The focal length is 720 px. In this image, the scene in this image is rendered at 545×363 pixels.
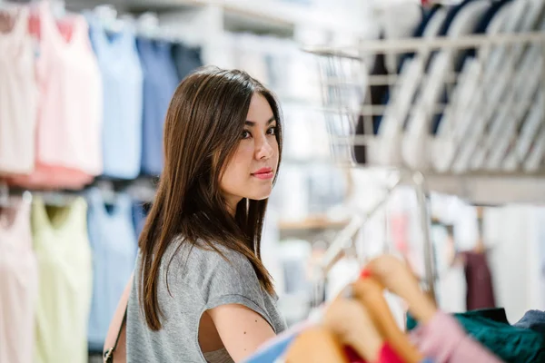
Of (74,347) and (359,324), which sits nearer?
(359,324)

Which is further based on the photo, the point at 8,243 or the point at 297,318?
the point at 297,318

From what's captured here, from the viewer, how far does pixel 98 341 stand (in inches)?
115

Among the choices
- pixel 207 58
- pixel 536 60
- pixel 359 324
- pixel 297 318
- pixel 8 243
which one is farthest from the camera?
pixel 297 318

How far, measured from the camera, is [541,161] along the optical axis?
46.6 inches

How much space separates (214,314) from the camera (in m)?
1.21

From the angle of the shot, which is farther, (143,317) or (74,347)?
(74,347)

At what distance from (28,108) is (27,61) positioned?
178 mm

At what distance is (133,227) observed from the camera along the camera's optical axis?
319cm

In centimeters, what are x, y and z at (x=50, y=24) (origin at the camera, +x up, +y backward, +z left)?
(62, -283, 87)

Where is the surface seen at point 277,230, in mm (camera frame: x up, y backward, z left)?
(-292, -4336, -30)

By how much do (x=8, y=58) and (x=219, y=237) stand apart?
5.45ft

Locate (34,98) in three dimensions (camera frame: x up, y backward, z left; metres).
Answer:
(0.31, -2.71, 0.89)

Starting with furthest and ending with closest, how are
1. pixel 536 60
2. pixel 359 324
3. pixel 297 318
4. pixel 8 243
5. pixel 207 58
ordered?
pixel 297 318, pixel 207 58, pixel 8 243, pixel 536 60, pixel 359 324

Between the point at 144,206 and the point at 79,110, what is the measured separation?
1305 mm

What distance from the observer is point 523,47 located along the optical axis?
1.21 meters

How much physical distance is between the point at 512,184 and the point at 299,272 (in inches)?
124

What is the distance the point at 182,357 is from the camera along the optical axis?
131 centimetres

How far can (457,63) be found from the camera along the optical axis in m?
1.29

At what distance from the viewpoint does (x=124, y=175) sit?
3113 mm

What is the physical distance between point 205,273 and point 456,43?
578 millimetres

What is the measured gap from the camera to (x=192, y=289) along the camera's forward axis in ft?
4.17

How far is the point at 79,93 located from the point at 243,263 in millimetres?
1818
